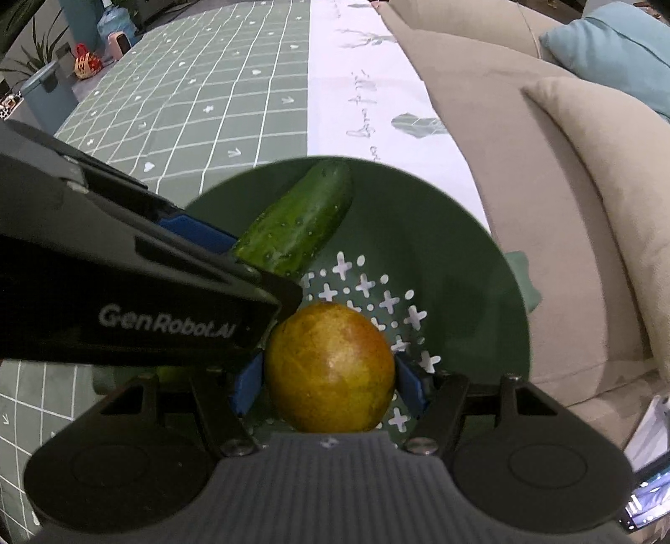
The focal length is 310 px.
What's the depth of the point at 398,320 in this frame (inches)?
8.3
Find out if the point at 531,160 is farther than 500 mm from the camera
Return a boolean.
false
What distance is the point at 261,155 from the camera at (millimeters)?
280
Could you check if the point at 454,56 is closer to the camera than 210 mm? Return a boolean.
false
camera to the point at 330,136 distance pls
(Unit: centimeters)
29.3
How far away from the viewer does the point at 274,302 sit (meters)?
0.106
